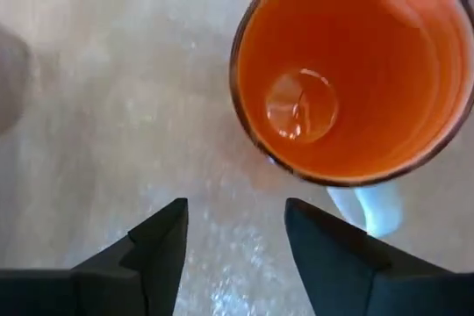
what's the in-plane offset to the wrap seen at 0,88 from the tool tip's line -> Shift 18.8 centimetres to the left and 3.2 centimetres up.
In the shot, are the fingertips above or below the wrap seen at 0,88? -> In the shot, the fingertips are below the wrap seen at 0,88.
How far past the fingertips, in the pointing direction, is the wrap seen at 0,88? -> Something like 14.5 centimetres.
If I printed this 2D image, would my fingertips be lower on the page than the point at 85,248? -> No.
